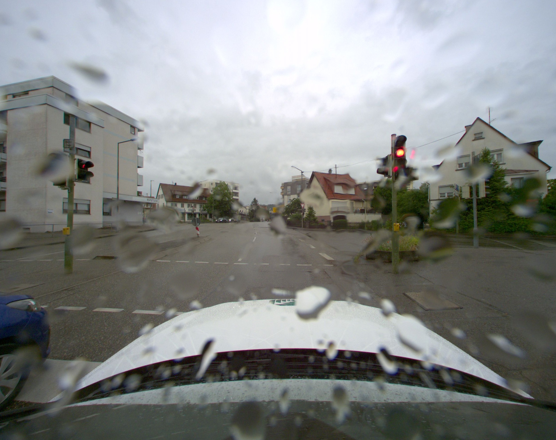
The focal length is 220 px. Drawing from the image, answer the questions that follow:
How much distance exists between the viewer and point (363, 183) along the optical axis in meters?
58.0

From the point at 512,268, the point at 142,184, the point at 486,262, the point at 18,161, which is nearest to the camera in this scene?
the point at 512,268

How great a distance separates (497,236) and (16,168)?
43.1m

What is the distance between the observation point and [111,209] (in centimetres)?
2822

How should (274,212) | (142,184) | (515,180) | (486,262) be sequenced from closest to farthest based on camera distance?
(486,262) < (515,180) < (142,184) < (274,212)

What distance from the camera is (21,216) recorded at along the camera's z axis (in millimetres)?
21206

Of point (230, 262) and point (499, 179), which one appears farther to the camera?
point (499, 179)

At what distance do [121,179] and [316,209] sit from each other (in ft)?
93.0

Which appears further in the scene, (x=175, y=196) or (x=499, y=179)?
(x=175, y=196)

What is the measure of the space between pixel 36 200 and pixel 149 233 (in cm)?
1112

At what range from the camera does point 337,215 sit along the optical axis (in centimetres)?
3139

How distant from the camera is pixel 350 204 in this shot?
112 ft

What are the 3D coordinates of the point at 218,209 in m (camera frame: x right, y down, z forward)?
(-19.76, -3.38, 72.81)

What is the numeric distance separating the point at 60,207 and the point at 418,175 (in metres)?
29.5

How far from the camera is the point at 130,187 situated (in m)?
30.9

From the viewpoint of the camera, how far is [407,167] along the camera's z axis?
527 centimetres

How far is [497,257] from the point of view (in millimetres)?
6646

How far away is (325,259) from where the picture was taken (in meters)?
7.80

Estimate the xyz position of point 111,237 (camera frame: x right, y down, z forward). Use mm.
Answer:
(-12777, 1328, 16924)

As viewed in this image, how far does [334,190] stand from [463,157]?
51.9 feet

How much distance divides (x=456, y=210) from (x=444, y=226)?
1869mm

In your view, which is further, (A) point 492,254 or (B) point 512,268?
(A) point 492,254

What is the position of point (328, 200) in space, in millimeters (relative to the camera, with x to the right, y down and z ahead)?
(7728, -2906, 32874)
